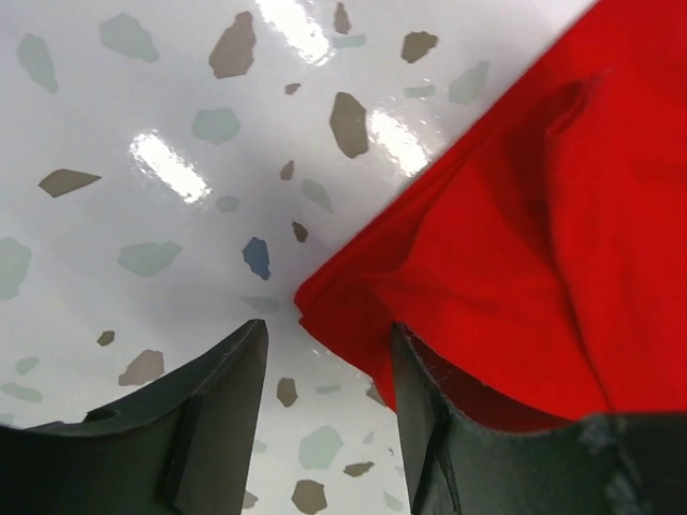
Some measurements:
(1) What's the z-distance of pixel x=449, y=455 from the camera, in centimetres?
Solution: Its depth is about 6.6 centimetres.
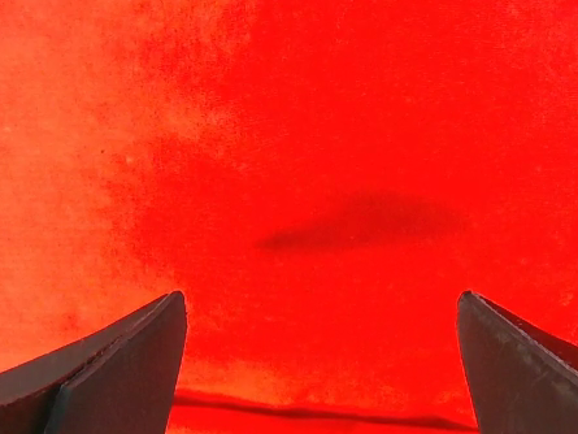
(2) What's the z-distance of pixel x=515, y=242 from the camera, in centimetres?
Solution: Its depth is about 15.2 centimetres.
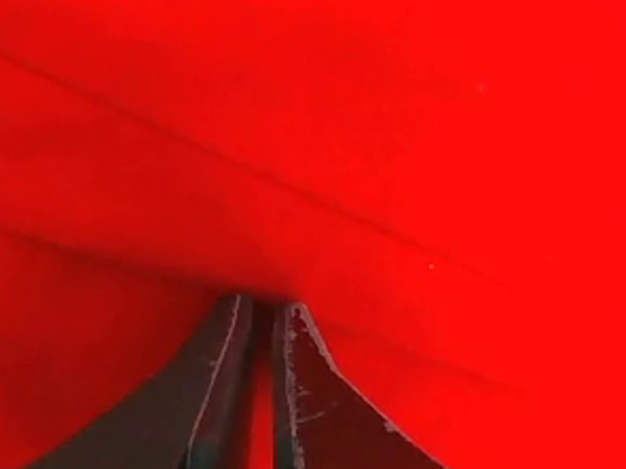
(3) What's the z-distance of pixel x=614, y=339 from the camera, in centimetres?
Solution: Its depth is about 15.8 centimetres.
